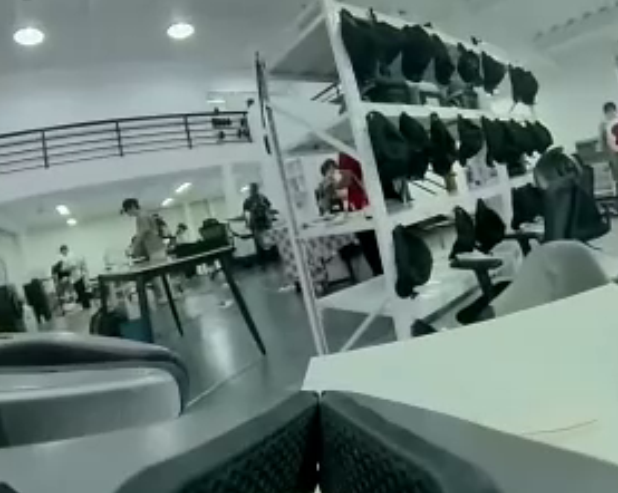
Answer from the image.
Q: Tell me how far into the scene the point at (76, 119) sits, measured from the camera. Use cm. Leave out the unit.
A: 559.0
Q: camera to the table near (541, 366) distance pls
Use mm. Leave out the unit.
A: 526
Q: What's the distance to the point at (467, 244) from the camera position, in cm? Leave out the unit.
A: 142.4
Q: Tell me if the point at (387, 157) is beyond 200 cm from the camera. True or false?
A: false
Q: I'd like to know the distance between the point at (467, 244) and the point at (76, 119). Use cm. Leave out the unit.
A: 709.7
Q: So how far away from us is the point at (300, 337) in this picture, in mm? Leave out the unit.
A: 2418
